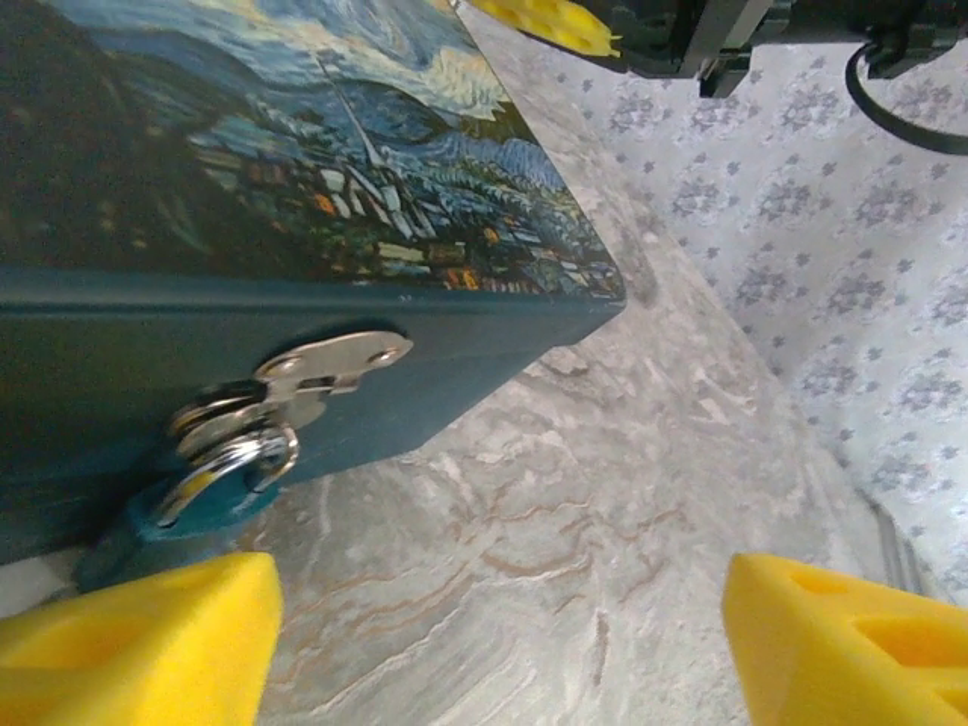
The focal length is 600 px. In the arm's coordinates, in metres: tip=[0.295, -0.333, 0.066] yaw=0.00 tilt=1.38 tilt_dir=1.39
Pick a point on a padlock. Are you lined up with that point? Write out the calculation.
Padlock: at (189, 490)
Where the gripper would land, going straight down: (327, 678)
Offset right in the picture ≈ -0.046 m
Offset up in the picture ≈ 0.003 m
Picture right, in the arm's axes = (cos(yaw), sin(yaw)) = (cos(0.00), sin(0.00)) = (1.000, 0.000)
Picture up, in the arm's axes = (-sin(yaw), cos(yaw)) = (0.000, 1.000)
Move = offset right × picture right + offset up × picture up = -0.046 × (1.000, 0.000) + 0.003 × (0.000, 1.000) = (-0.046, 0.003) m
Target = tip + move = (0.295, -0.333) + (-0.046, 0.003) = (0.249, -0.330) m
Length of the move = √((-0.046)² + 0.003²) = 0.046 m
Lined up (within 0.02 m)? 0.046 ≥ 0.02, so no
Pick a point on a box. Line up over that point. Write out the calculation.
Box: at (229, 168)
Where the gripper would land, going straight down: (327, 678)
Offset right in the picture ≈ -0.064 m
Offset up in the picture ≈ 0.016 m
Picture right, in the arm's axes = (cos(yaw), sin(yaw)) = (cos(0.00), sin(0.00)) = (1.000, 0.000)
Picture up, in the arm's axes = (-sin(yaw), cos(yaw)) = (0.000, 1.000)
Move = offset right × picture right + offset up × picture up = -0.064 × (1.000, 0.000) + 0.016 × (0.000, 1.000) = (-0.064, 0.016) m
Target = tip + move = (0.295, -0.333) + (-0.064, 0.016) = (0.231, -0.317) m
Length of the move = √((-0.064)² + 0.016²) = 0.066 m
Lined up to begin with (within 0.02 m)? 0.066 ≥ 0.02, so no
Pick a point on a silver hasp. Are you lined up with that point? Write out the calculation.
Silver hasp: at (325, 365)
Where the gripper would land, going straight down: (327, 678)
Offset right in the picture ≈ -0.042 m
Offset up in the picture ≈ 0.012 m
Picture right, in the arm's axes = (cos(yaw), sin(yaw)) = (cos(0.00), sin(0.00)) = (1.000, 0.000)
Picture up, in the arm's axes = (-sin(yaw), cos(yaw)) = (0.000, 1.000)
Move = offset right × picture right + offset up × picture up = -0.042 × (1.000, 0.000) + 0.012 × (0.000, 1.000) = (-0.042, 0.012) m
Target = tip + move = (0.295, -0.333) + (-0.042, 0.012) = (0.253, -0.321) m
Length of the move = √((-0.042)² + 0.012²) = 0.044 m
Lined up (within 0.02 m)? 0.044 ≥ 0.02, so no
